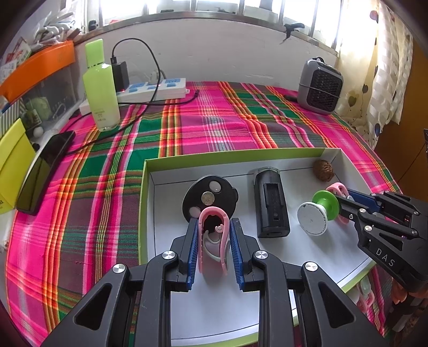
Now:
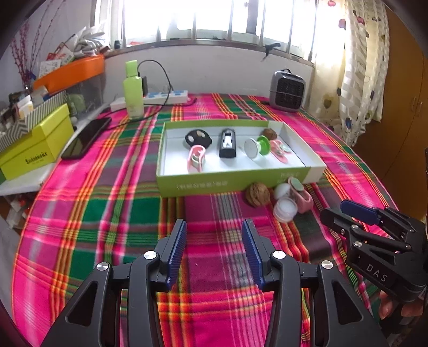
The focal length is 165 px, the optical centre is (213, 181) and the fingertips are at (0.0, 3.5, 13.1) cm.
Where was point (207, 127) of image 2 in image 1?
[227, 163]
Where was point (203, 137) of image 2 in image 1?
[223, 192]
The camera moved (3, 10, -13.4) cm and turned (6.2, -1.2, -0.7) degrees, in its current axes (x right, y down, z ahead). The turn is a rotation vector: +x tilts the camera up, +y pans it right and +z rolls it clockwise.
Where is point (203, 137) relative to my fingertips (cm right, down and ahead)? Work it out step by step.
Match in image 1: (223, 192)
Lens distortion: small
Corrected for the turn = (223, 192) rotated by (-6.2, 1.2, 0.7) degrees = (226, 210)
Disparity in y = 210 - 137 = 73 px
Pixels from centre = 210 - 181 = 29 px
Depth = (focal length * move down - pixels from centre * move ahead) / disparity = (165 * 10 - 29 * (-13.4)) / 73 = (1650 - (-388.6)) / 73 = 2038.6 / 73 = 27.9 cm
Right of the camera: about -1.7 cm
Down from the camera: about -7.7 cm
Offset = (right, down, depth) - fingertips = (-1.7, -7.7, 27.9) - (0.0, 3.5, 13.1) = (-1.7, -11.2, 14.8) cm
Between the fingers? no
